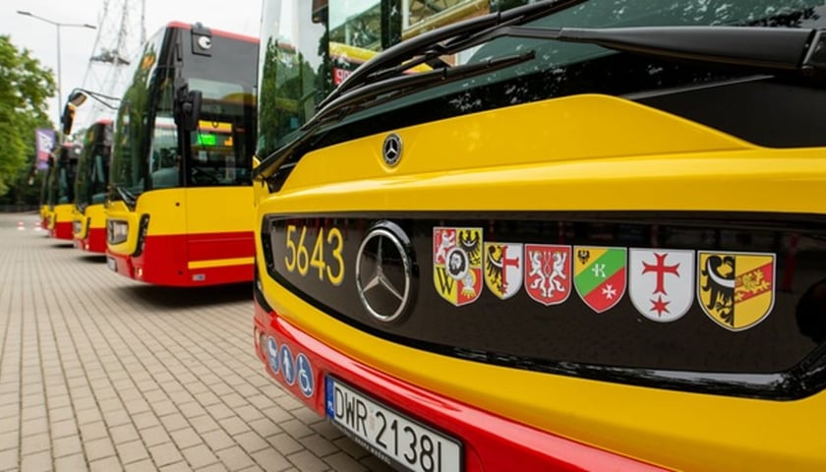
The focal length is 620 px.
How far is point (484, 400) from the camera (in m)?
1.380
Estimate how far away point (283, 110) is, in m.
2.366
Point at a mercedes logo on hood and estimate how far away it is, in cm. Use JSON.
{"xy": [385, 272], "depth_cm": 164.6}
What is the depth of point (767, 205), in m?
1.006
